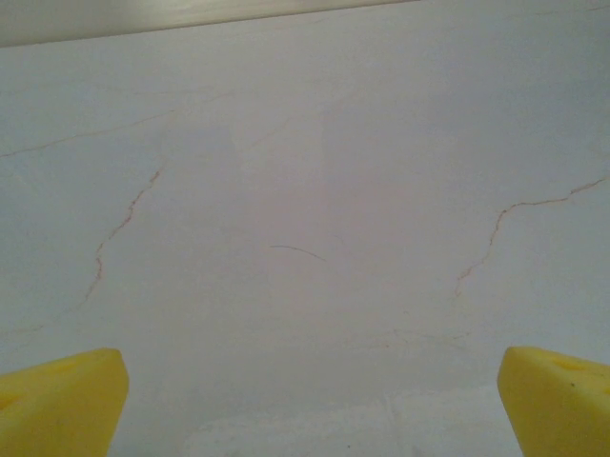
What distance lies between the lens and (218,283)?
18.7 centimetres

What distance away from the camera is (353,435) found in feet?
0.462

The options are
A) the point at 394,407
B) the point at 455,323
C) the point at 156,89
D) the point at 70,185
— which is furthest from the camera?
the point at 156,89

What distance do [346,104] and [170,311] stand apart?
19.1 centimetres

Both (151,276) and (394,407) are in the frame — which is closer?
(394,407)

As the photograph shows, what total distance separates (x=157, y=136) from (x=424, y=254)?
0.200 metres

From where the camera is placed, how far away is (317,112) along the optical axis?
0.274m

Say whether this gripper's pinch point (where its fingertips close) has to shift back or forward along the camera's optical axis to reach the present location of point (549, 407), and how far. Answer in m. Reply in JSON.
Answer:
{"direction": "back", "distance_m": 0.017}

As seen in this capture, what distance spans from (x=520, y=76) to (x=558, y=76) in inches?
1.09

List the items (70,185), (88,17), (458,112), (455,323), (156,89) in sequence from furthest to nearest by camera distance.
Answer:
(88,17)
(156,89)
(458,112)
(70,185)
(455,323)

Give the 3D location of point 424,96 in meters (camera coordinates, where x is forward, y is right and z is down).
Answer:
(0.279, 0.089, -0.098)

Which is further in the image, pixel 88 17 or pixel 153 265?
pixel 88 17

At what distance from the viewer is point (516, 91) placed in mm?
276

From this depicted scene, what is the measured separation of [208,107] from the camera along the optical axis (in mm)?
288

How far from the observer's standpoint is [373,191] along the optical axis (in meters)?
0.220

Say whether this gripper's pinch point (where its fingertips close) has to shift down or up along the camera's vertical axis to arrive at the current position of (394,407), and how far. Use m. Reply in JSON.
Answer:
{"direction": "down", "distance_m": 0.036}

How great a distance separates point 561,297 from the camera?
0.561ft

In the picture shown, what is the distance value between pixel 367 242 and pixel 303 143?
0.299 feet

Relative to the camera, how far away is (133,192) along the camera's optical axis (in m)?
0.232

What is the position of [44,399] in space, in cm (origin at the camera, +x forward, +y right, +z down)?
(6.7, -4.7, 3.1)

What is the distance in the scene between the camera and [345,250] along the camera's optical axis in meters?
0.195

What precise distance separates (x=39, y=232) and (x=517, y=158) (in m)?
0.290

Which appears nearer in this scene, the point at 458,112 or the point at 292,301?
the point at 292,301

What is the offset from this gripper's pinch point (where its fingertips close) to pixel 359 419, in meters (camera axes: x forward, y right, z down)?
(0.051, 0.019, 0.039)

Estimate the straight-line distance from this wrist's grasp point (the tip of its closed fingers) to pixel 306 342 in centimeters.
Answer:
7.4

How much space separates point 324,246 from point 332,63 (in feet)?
0.634

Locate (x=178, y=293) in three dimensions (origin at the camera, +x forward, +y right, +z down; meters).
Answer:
(0.185, -0.063, 0.033)
